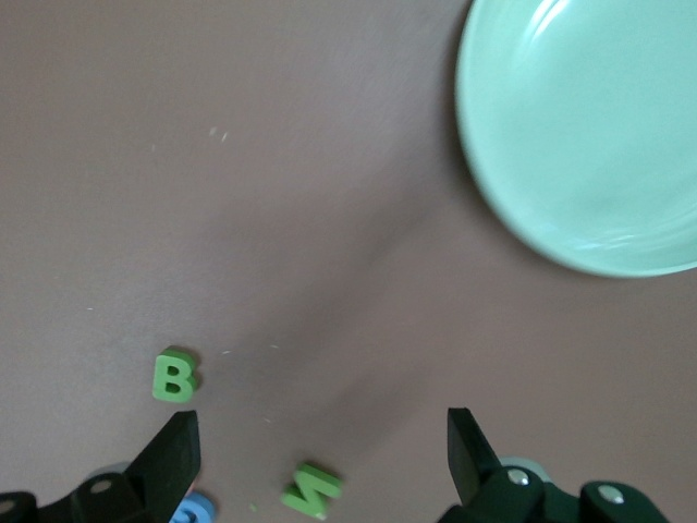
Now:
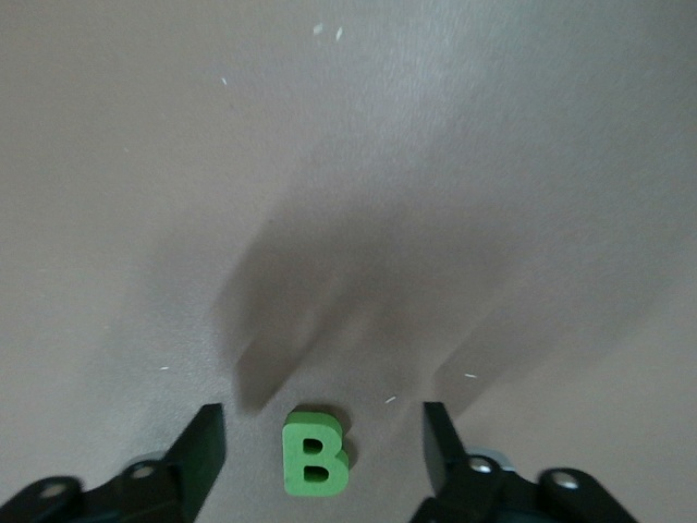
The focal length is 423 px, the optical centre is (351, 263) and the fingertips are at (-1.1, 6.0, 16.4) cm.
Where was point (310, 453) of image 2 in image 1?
[171, 375]
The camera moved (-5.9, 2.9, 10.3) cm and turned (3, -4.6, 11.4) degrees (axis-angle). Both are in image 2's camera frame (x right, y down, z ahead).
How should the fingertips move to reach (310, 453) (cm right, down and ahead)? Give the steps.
In image 1: (171, 375)
Lens distortion: small
With the camera's turn undone = (171, 375) rotated by (-3, 4.6, -11.4) degrees = (234, 425)
Disparity in x = 234 - 310 = -76 px
Pixels from centre = 234 - 351 = -117 px
Depth = (focal length * move right - pixels from centre * move ahead) / disparity = (423 * (-5.9) - (-117) * 10.3) / (-76) = (-2495.7 - (-1205.1)) / (-76) = -1290.6 / (-76) = 17.0 cm
Right of the camera = (x - centre x) * depth / focal length = (310 - 351) * 17.0 / 423 = -1.6 cm
Down from the camera = (y - centre y) * depth / focal length = (453 - 263) * 17.0 / 423 = 7.6 cm
From the fingertips = (right, down, depth) - fingertips = (-1.6, 7.6, 17.0) - (-1.1, 6.0, 16.4) = (-0.5, 1.6, 0.6) cm
Between the fingers? maybe
